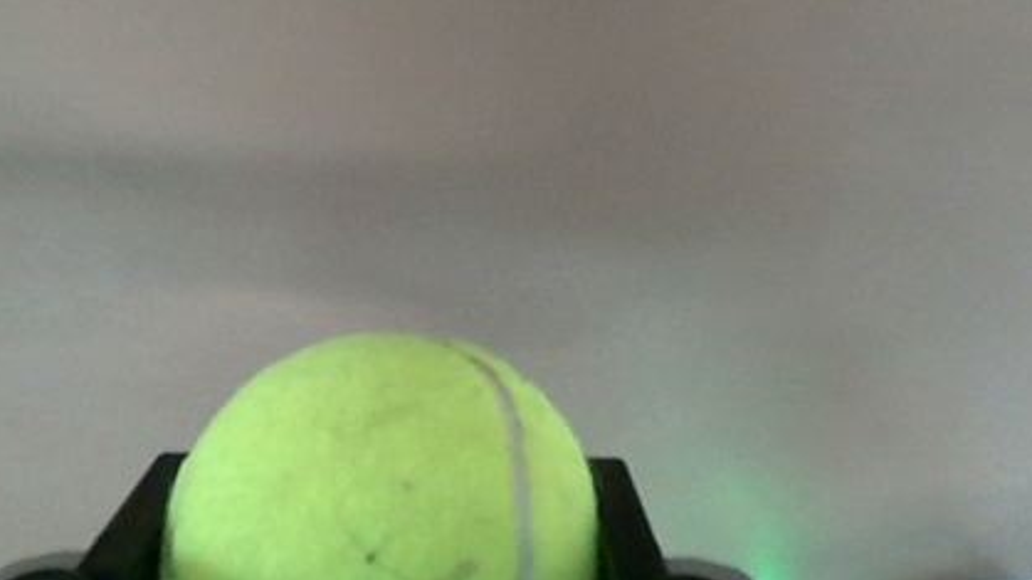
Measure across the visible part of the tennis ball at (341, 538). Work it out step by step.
True size: about 5.6 cm
Edges: (166, 538), (593, 538)
Size in pixels = 593 - 166 = 427 px
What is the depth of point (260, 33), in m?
0.176
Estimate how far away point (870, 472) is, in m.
0.324
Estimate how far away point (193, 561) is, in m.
0.120
